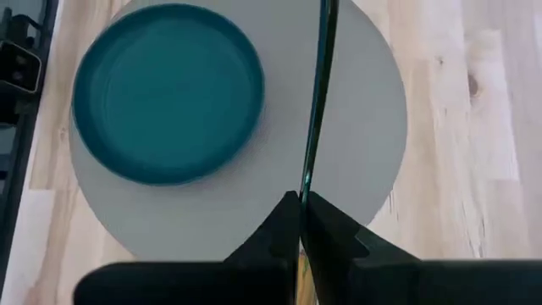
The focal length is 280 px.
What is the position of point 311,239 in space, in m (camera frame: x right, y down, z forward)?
(0.012, 0.027, 0.087)

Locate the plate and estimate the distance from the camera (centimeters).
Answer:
(169,89), 30.6 centimeters

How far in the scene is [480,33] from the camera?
1.077ft

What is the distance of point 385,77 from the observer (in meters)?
0.318

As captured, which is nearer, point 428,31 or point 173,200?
point 173,200

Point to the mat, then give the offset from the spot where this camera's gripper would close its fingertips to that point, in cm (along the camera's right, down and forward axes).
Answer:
[364,127], offset (9.3, -4.8, 19.8)

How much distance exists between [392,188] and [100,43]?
0.356m

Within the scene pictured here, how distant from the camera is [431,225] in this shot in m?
0.288

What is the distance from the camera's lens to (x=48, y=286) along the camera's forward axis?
10.99 inches

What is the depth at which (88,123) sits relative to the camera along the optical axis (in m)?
0.286

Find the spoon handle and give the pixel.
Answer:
(322, 93)

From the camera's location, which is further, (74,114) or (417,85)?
(417,85)

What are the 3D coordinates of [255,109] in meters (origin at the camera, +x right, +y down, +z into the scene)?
(-0.018, -0.046, 0.289)

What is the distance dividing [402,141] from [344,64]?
0.111 metres

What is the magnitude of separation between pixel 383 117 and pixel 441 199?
0.355ft

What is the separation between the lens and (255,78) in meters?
0.299

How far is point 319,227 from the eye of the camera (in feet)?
0.252

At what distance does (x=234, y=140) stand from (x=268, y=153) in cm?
4.2

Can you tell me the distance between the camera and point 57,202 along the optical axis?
0.965 feet

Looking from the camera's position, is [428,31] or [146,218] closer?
[146,218]
